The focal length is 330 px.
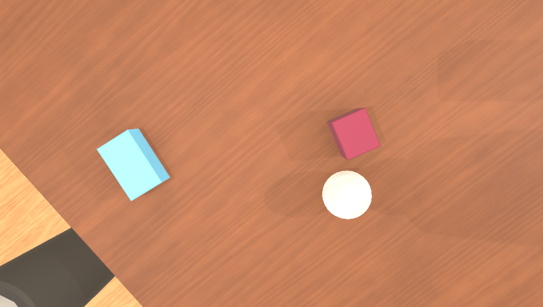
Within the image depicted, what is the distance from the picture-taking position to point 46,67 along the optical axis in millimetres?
286

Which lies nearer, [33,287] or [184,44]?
[184,44]

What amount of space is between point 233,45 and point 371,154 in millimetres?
152

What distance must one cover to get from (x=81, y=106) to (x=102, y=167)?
56 mm

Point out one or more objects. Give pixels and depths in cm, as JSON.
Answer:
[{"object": "ball", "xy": [347, 194], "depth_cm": 25.3}, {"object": "block", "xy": [353, 133], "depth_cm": 25.8}]

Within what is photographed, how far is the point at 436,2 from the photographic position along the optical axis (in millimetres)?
273

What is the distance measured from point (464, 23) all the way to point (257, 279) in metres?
0.286

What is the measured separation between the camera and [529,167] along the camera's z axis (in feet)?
0.940

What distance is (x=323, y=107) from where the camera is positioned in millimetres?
285

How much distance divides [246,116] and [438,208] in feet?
0.621

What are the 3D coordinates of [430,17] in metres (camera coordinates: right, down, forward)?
(0.133, -0.113, 0.274)

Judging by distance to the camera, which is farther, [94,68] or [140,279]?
[140,279]

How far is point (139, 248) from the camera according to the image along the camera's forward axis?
0.304 metres

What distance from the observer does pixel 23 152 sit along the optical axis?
296 mm

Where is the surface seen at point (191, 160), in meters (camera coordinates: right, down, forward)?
(-0.072, 0.007, 0.293)

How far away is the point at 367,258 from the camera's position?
300mm

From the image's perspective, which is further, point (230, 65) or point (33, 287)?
point (33, 287)

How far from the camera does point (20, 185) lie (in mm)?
1058
